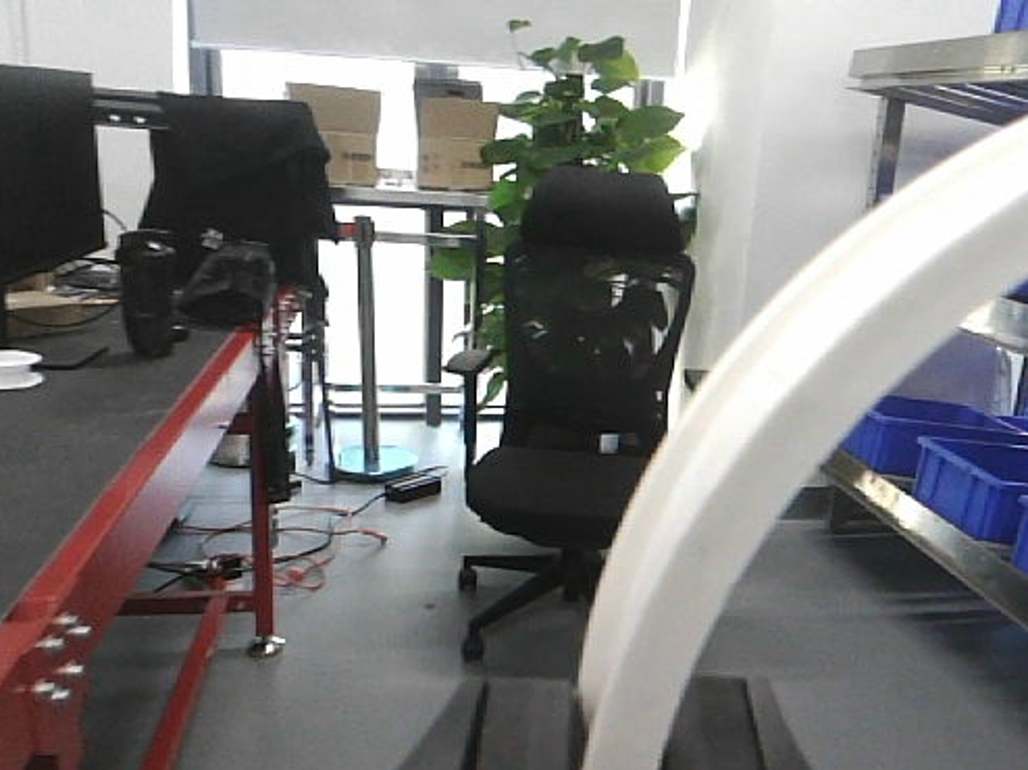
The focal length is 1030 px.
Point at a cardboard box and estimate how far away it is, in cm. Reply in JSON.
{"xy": [454, 125], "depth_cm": 312.3}
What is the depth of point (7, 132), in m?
1.568
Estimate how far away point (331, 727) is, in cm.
203.0
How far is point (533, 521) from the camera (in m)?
2.159
